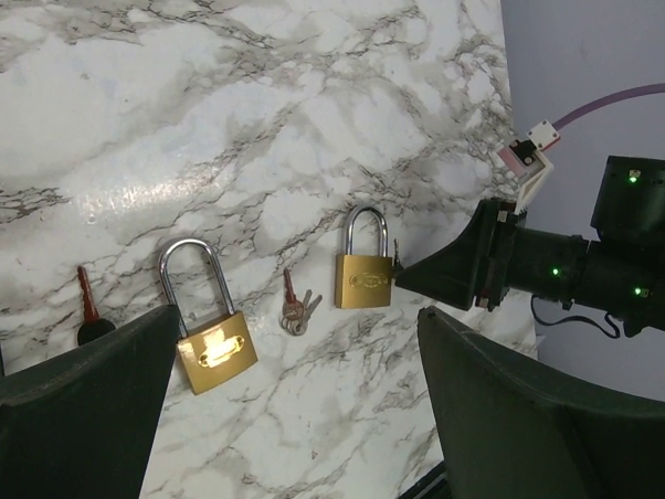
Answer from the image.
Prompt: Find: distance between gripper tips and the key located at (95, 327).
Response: 19.2 cm

